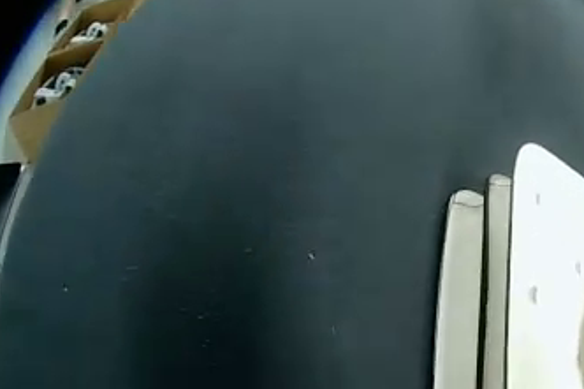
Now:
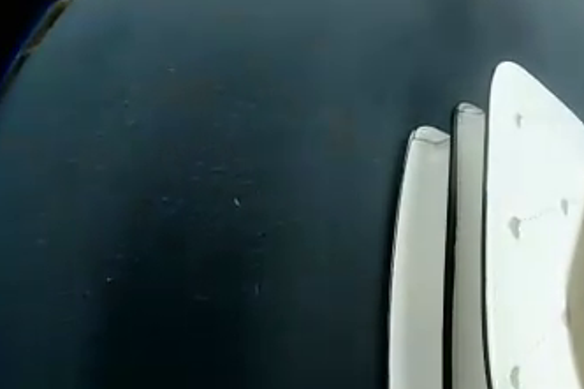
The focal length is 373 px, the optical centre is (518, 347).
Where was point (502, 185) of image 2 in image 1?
[530, 263]
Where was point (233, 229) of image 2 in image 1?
[306, 281]
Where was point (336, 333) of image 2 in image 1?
[395, 369]
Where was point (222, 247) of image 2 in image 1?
[298, 296]
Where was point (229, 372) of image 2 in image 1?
out of view
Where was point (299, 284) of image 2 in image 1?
[364, 329]
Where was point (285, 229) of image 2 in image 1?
[351, 282]
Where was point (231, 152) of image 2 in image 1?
[298, 211]
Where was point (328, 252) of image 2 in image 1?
[386, 302]
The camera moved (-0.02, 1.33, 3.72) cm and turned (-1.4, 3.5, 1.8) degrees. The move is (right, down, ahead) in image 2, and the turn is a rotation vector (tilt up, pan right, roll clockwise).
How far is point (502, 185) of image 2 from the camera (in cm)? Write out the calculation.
Same point in image 1: (530, 263)
Lens distortion: too large to triangulate
Depth by eye ≈ 10.9 cm
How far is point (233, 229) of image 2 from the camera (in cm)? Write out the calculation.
Same point in image 1: (306, 281)
Lens distortion: too large to triangulate
Depth by eye ≈ 10.1 cm
